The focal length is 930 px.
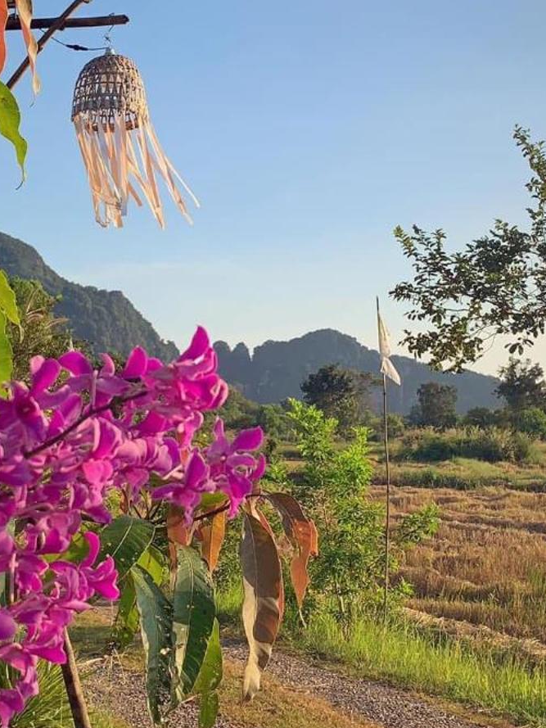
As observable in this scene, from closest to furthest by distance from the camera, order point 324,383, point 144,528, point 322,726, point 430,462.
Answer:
point 144,528
point 322,726
point 430,462
point 324,383

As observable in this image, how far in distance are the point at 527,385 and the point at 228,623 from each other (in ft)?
9.72

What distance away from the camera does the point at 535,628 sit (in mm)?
8774

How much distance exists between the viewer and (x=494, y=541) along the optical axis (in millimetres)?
13586

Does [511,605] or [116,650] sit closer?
[116,650]

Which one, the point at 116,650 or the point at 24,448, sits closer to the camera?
the point at 24,448

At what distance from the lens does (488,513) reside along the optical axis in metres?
17.2

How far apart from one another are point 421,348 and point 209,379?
19.8 feet

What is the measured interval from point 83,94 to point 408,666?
5493 mm

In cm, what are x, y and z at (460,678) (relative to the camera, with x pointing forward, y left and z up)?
(609, -121, -201)

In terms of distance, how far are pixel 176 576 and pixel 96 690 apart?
4.67 m

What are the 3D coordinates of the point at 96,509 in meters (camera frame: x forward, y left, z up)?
(0.62, 0.12, -0.10)

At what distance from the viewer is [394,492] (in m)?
19.6

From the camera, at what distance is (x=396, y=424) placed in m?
34.1

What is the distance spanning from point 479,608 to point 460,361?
400cm

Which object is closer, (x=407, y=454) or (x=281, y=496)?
(x=281, y=496)

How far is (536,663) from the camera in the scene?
712cm

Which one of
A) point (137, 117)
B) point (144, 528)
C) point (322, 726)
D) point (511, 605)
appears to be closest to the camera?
point (144, 528)

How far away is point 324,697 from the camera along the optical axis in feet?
18.6

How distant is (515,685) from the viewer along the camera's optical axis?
5892 millimetres

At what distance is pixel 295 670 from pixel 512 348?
263cm

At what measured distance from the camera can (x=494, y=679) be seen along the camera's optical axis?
240 inches

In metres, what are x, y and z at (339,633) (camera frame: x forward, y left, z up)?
(7.28, -0.51, -2.06)
